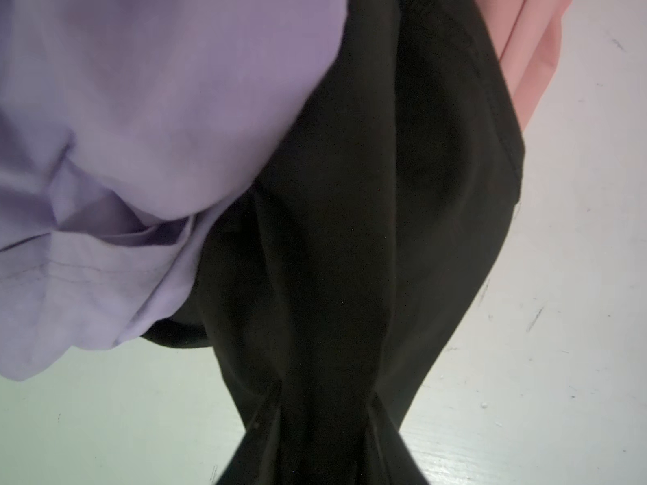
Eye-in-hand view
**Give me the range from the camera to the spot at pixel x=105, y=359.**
It's 178 mm away.

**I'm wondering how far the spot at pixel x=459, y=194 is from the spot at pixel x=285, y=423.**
Close to 88 mm.

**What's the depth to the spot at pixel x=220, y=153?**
About 80 mm from the camera.

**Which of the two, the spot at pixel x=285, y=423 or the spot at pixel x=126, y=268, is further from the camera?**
The spot at pixel x=126, y=268 is the farther one.

